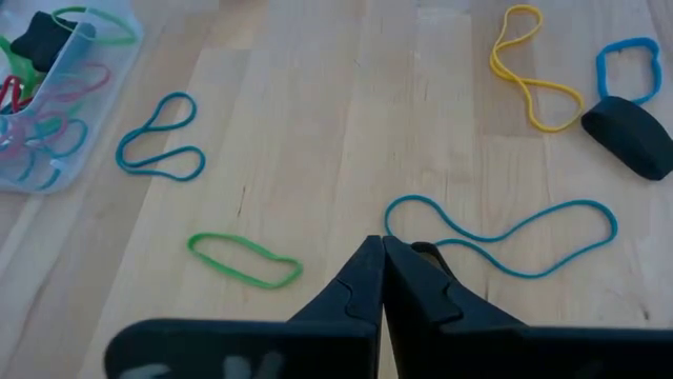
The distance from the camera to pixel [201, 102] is 27.8 centimeters.
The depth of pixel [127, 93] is 28.9 centimeters.
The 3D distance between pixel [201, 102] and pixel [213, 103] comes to 1.1 centimeters.
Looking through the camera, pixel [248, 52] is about 29.7 centimeters away.
